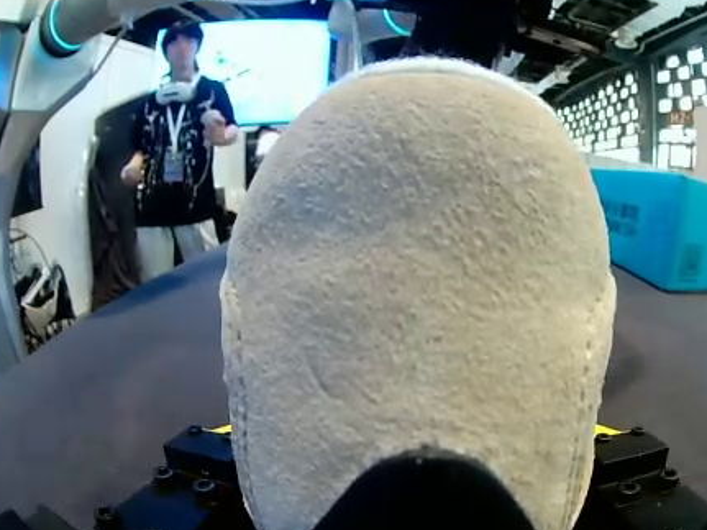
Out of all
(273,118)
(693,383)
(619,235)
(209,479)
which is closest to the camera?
(209,479)

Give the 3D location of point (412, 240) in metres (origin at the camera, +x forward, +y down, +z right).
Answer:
(0.047, -0.003, 0.008)

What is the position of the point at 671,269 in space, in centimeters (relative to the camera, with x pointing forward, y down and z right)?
(27.0, -0.1, 35.9)

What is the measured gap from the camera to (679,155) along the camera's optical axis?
314.5 cm

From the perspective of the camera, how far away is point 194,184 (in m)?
1.373

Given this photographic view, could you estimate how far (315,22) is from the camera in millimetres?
1659

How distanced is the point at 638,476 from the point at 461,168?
0.080 metres

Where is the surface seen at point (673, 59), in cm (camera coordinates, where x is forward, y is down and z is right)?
(273.9, -327.8, 446.3)

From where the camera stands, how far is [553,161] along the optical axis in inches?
1.77

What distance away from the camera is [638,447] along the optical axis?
0.173ft

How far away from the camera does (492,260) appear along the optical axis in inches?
1.76

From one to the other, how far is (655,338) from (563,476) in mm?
246

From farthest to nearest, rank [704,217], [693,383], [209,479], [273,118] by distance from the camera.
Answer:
[273,118], [704,217], [693,383], [209,479]

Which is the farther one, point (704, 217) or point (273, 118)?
point (273, 118)

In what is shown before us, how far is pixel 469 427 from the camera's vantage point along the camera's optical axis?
42 millimetres

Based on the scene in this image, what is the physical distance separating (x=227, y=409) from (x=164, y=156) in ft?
4.725

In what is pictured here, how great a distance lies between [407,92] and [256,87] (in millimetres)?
1998

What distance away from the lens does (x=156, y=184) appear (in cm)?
129.0

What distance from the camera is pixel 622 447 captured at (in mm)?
56

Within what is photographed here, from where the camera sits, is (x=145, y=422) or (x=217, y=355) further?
(x=217, y=355)

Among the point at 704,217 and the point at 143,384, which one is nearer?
the point at 143,384
